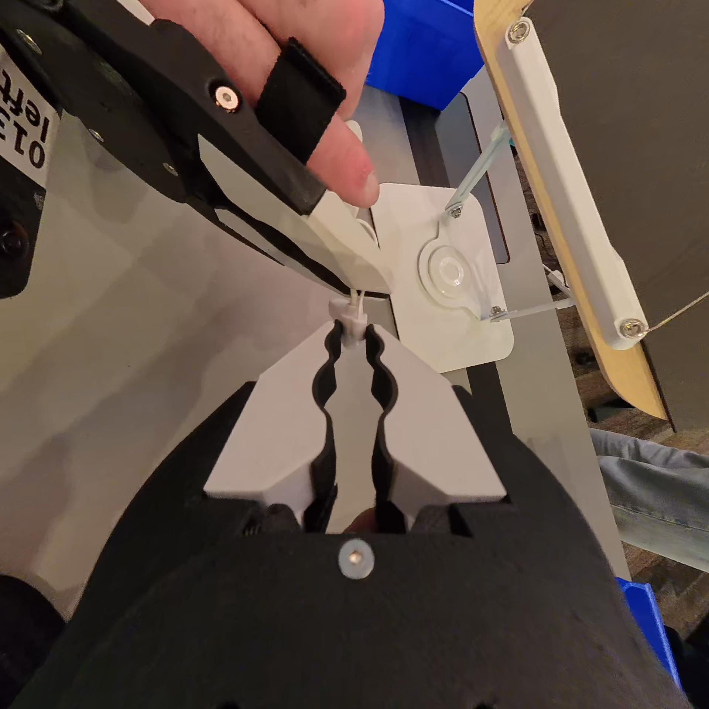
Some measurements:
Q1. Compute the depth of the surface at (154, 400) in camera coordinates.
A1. 0.234 m

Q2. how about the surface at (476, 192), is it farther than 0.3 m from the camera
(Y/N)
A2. Y

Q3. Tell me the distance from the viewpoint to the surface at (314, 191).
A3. 0.104 m

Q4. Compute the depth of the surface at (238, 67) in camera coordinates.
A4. 0.094 m

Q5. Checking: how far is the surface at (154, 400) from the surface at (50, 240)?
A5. 0.143 m

